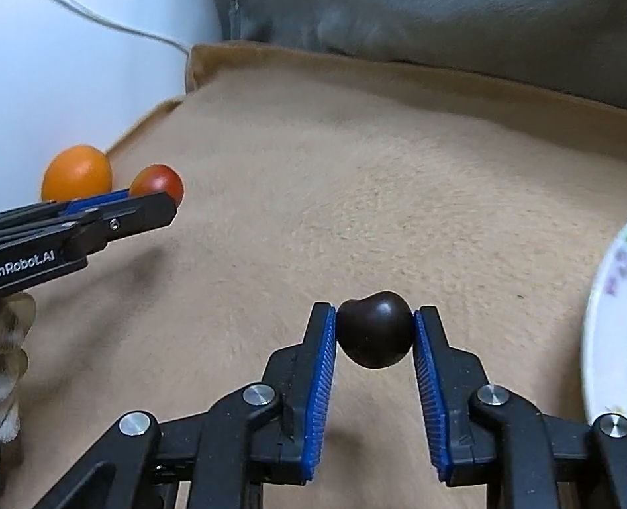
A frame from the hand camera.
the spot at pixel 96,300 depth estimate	0.260 metres
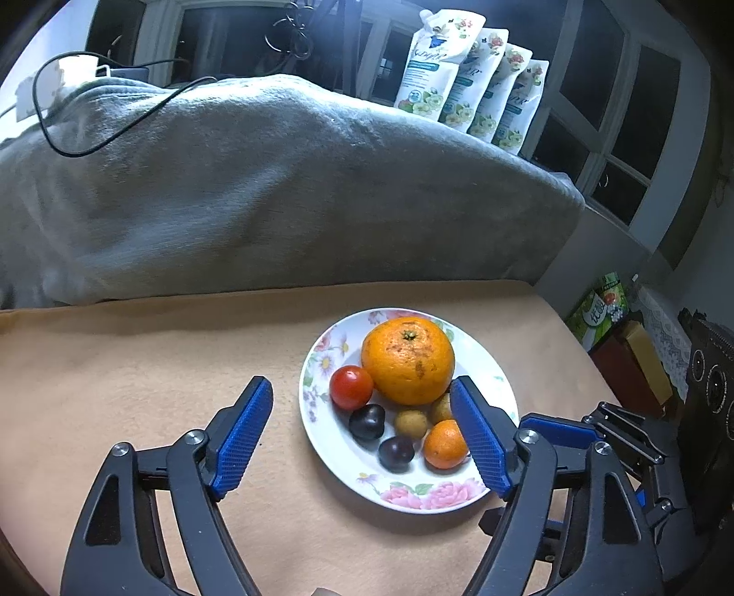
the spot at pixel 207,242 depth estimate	0.186 metres
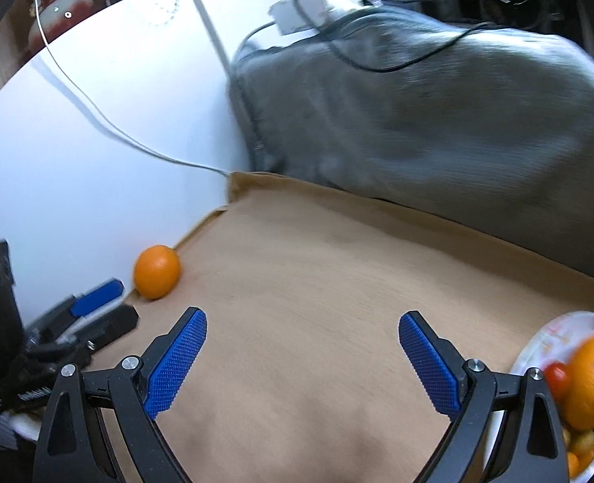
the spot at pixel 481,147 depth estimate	0.139 metres
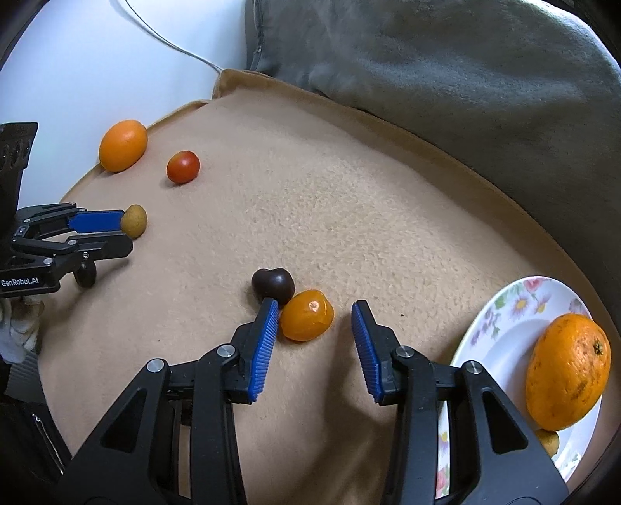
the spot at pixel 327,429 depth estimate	0.095 metres
